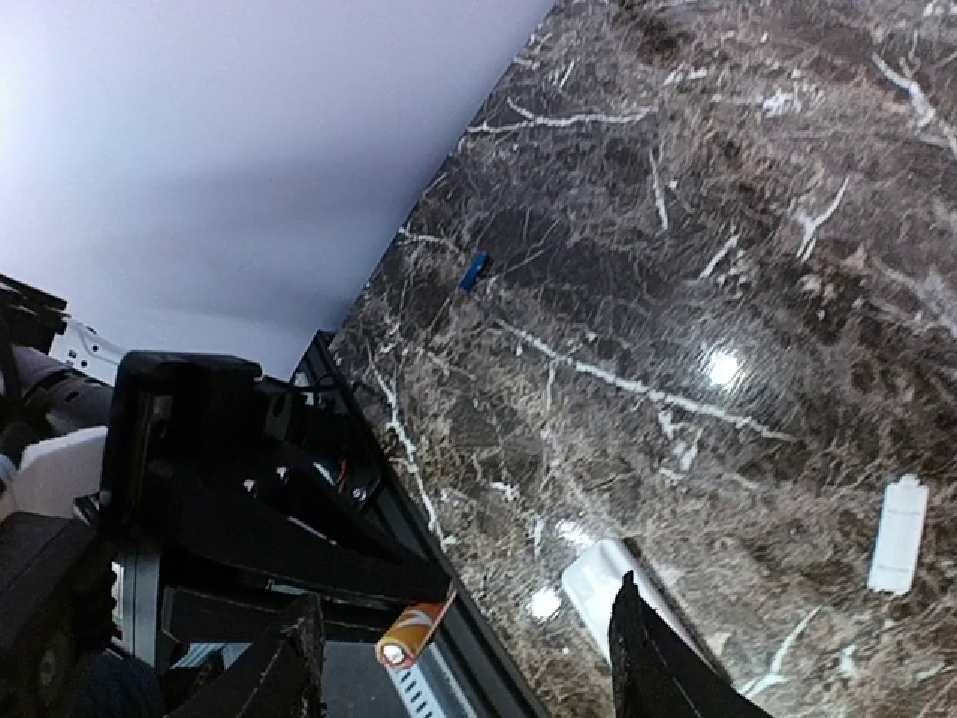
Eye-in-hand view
Should you shift left or right to be lined up with the orange battery?
Left.
How much up or down, in gripper terms, separates the jaws' aim from the orange battery? A rough figure will do.
25 millimetres down.
